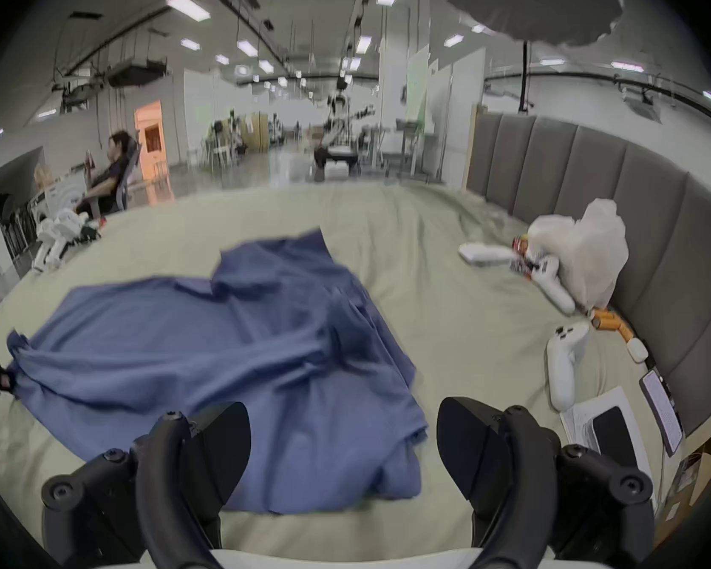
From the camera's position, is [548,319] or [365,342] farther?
[548,319]

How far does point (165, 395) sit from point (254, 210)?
1.785ft

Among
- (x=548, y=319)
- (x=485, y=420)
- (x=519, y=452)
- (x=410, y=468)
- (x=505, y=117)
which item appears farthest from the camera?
(x=505, y=117)

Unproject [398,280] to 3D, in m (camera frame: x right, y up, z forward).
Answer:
(0.065, 0.006, 0.358)

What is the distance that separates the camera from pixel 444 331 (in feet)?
0.915

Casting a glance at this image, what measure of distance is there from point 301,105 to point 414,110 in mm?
3644

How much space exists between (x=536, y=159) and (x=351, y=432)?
0.773m

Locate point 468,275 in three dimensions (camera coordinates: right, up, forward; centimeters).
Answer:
(19.2, 1.6, 38.0)

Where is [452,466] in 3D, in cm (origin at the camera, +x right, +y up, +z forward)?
(4.2, -7.6, 7.8)

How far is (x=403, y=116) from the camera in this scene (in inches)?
176.68

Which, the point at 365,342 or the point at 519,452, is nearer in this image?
the point at 519,452

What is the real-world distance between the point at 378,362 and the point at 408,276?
177 mm

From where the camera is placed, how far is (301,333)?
0.247 metres

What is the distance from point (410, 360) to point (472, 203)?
25.75 inches

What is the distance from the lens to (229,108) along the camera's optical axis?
463.0cm

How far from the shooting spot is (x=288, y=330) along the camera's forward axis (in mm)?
263

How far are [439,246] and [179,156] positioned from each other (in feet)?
23.395

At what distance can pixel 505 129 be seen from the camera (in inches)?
23.37

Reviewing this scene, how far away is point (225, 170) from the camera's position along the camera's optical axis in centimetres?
408.9

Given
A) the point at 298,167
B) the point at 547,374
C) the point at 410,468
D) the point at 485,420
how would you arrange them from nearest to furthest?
the point at 485,420, the point at 410,468, the point at 547,374, the point at 298,167

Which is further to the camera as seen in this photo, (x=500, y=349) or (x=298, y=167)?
(x=298, y=167)

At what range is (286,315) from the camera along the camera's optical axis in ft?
0.900

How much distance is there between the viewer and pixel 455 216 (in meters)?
0.585
